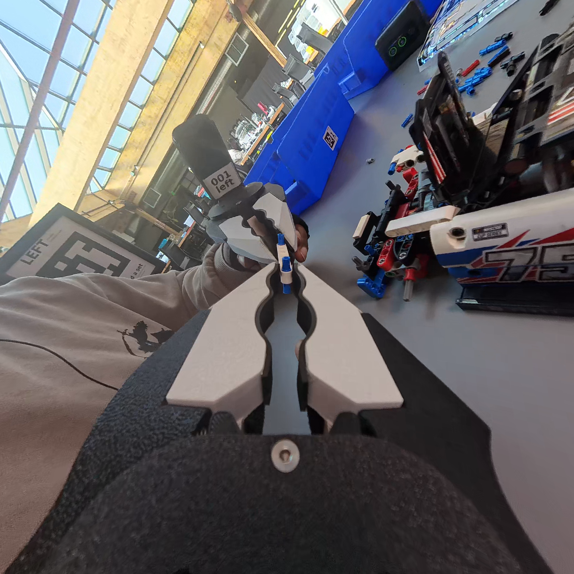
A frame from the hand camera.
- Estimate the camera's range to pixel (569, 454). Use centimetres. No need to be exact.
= 9
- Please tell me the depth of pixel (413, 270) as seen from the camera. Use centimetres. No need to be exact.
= 16
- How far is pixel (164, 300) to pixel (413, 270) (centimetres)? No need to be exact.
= 42
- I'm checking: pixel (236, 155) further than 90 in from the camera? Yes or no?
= yes
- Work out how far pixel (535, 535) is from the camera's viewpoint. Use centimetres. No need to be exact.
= 8
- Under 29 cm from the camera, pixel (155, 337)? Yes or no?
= no
